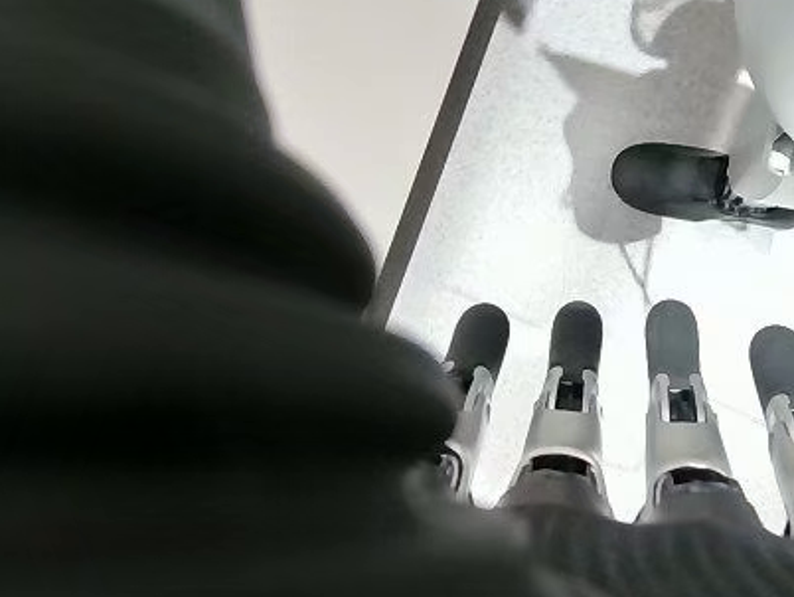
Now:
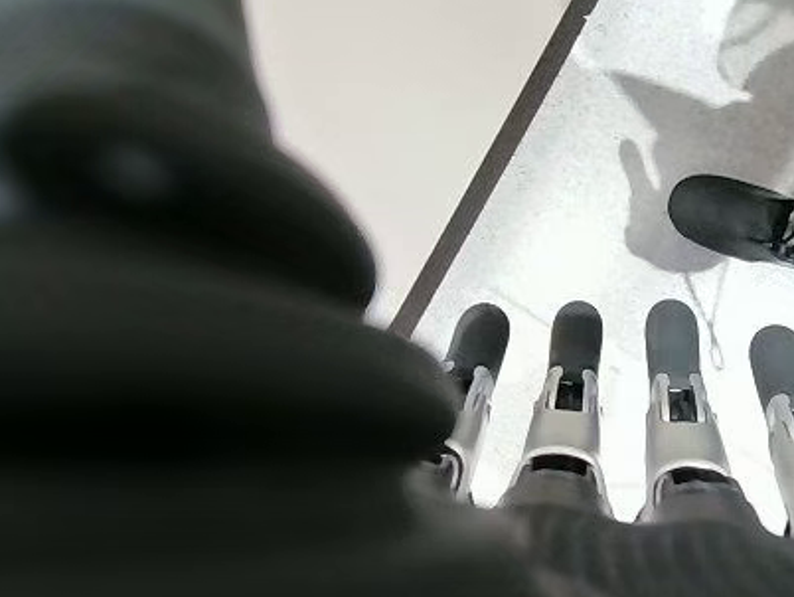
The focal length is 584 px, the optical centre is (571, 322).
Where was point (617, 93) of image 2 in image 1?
[543, 76]
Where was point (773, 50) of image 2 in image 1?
[681, 15]
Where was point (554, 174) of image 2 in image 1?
[495, 165]
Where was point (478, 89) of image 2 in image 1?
[408, 93]
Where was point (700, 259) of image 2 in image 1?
[649, 226]
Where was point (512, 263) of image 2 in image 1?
[466, 260]
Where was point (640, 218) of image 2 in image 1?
[587, 195]
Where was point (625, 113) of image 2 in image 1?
[554, 95]
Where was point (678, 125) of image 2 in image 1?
[608, 99]
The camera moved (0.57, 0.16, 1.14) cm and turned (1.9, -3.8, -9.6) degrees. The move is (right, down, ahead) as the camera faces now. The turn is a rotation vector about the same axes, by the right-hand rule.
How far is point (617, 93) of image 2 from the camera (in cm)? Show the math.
Match in image 1: (543, 76)
Lens distortion: small
Without the rotation = (543, 76) rotated by (-1.9, 3.8, 9.6) degrees = (621, 100)
Parallax in y = 100 - 93 = 7 px, too small to triangulate
Depth ≈ 52.2 cm
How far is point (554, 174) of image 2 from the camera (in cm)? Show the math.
Match in image 1: (495, 165)
Lens distortion: small
Without the rotation = (495, 165) rotated by (-1.9, 3.8, 9.6) degrees = (560, 179)
Parallax in x = 560 - 554 = 6 px, too small to triangulate
Depth ≈ 53.5 cm
